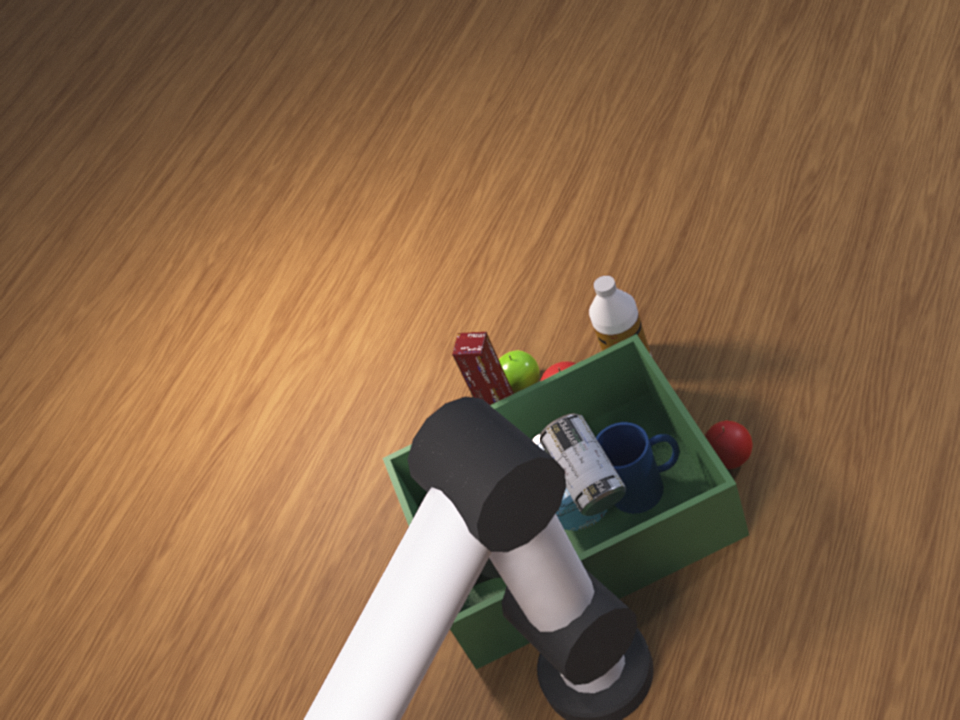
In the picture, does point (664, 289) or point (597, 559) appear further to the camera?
point (664, 289)

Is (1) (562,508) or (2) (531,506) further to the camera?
(1) (562,508)

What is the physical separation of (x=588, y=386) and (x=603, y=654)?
1.513 ft

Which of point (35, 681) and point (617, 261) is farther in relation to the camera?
point (617, 261)

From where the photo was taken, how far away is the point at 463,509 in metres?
1.158

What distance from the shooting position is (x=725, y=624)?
153.3cm

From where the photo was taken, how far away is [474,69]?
249.0cm

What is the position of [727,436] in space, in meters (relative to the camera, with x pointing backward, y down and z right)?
(-1.643, 0.103, 0.333)

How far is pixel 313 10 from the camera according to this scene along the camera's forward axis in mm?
2843

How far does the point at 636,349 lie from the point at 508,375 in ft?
0.696

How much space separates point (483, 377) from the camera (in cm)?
172.1

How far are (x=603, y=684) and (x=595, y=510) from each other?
0.220 metres

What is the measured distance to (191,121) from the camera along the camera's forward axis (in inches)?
105.81

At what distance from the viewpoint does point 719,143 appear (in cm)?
212.0

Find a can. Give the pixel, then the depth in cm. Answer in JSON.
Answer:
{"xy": [583, 464], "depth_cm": 155.7}

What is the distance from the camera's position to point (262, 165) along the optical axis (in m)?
2.495

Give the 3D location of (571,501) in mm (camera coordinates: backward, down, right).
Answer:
(-1628, 189, 122)

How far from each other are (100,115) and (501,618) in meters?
1.807
